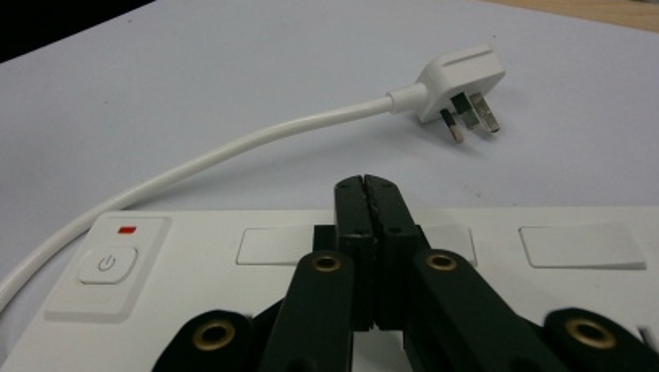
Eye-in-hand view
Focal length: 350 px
Which has the larger distance to the camera, the power button at (107, 262) or the point at (47, 65)? Answer in a sentence.
Answer: That's the point at (47, 65).
Is the camera closer to the point at (499, 254) than to the point at (397, 147)?
Answer: Yes.
How far apart are the point at (416, 249) and the point at (452, 112) in real space, point to point? Tell me briefly.
Answer: approx 12.1 cm
Taking the point at (452, 112) as the closer one, how much farther is the point at (225, 63)? Answer in a sentence.
Answer: The point at (225, 63) is 7.8 cm farther back.
What depth would a depth sensor at the camera report for the point at (645, 151)? Answer in a sentence.
Answer: I'd estimate 15.1 cm.
What's the distance to the point at (416, 249) from the camera position? Tell me briefly.
Answer: 7.3 cm.
Now find how far the point at (397, 147) is from the power button at (107, 262). Tell me briefly.
Answer: About 12.8 cm apart.
